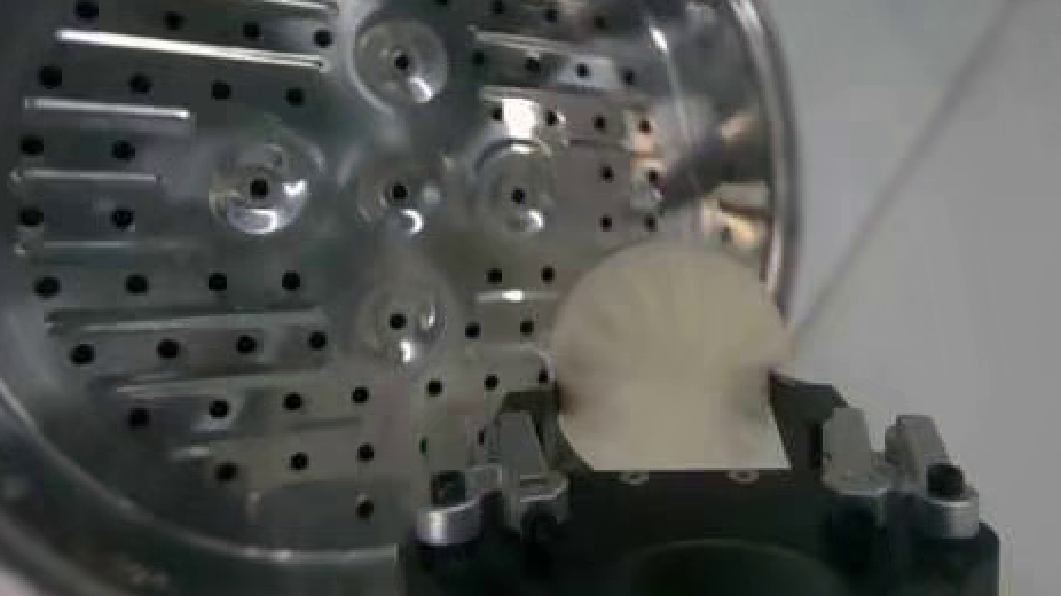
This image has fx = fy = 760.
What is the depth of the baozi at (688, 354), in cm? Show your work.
Real size ≈ 7.4 cm
Opposite edges: (553, 354), (787, 354)
Size in the image = 787 − 553 = 234 px
Distance = focal length × real size ÷ size in the image = 760 × 7.4 ÷ 234 = 24.0 cm
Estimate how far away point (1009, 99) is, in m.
0.645
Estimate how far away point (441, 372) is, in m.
0.309
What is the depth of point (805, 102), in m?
0.603
